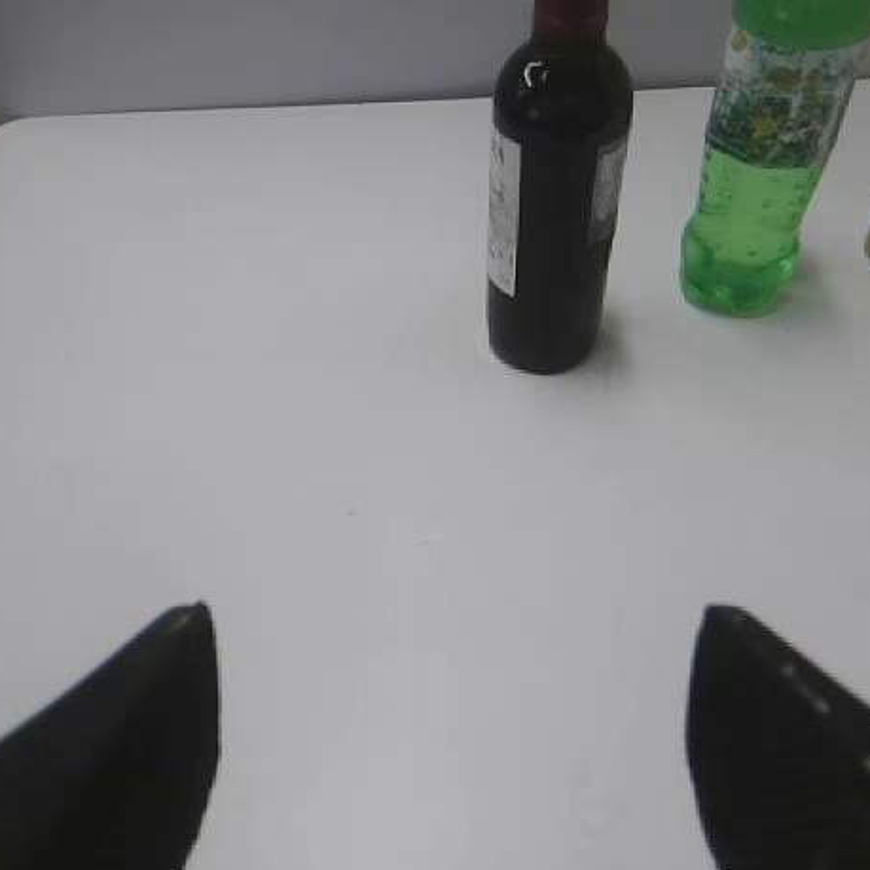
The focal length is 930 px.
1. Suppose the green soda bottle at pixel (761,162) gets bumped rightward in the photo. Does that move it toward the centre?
no
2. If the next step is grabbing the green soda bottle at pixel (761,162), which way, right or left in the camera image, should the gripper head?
right
